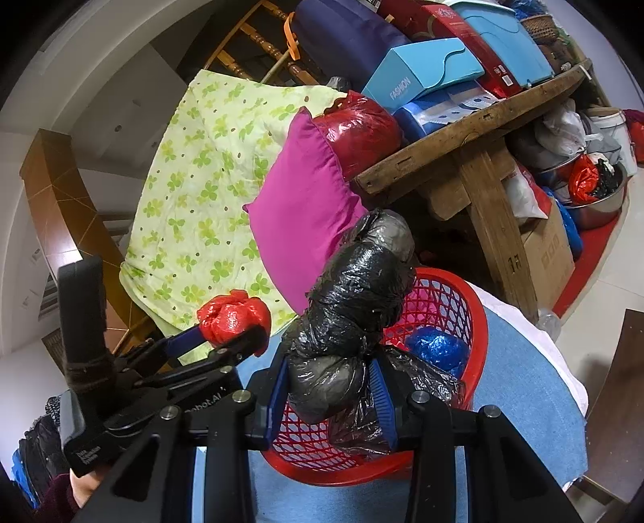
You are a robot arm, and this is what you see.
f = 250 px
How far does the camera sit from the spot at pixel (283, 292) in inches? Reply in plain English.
Its depth is about 22.0 inches.
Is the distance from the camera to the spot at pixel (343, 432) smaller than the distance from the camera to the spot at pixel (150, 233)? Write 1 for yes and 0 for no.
1
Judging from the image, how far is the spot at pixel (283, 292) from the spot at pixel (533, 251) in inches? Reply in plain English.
Roughly 26.7 inches.
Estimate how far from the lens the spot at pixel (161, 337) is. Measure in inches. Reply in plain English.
45.7 inches from the camera.
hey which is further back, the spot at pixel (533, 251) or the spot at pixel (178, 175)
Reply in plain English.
The spot at pixel (178, 175), it's more distant.
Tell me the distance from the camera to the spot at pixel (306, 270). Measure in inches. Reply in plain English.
That's 15.5 inches.
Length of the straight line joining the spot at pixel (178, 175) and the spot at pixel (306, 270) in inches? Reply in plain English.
roughly 43.7 inches
